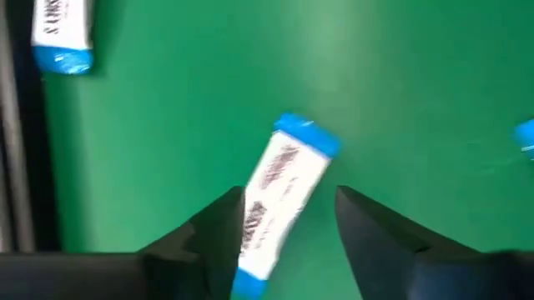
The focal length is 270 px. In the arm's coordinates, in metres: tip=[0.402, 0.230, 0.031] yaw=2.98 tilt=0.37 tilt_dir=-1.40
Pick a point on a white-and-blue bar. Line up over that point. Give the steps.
White-and-blue bar: pixel (279, 187)
Going straight down, the gripper lands at: (296, 189)
Gap right in the picture ≈ -0.008 m
Gap up in the picture ≈ 0.001 m
Picture right, in the arm's axes = (cos(yaw), sin(yaw)) = (cos(2.98), sin(2.98)) = (-0.987, 0.161)
Picture up, in the arm's axes = (-sin(yaw), cos(yaw)) = (-0.161, -0.987)
Move = gap right × picture right + gap up × picture up = -0.008 × (-0.987, 0.161) + 0.001 × (-0.161, -0.987) = (0.008, -0.002) m
Target = tip + move = (0.402, 0.230) + (0.008, -0.002) = (0.410, 0.228) m
Length of the move = √(0.008² + (-0.002)²) = 0.008 m
Lined up already (within 0.02 m)? 0.008 < 0.02, so yes
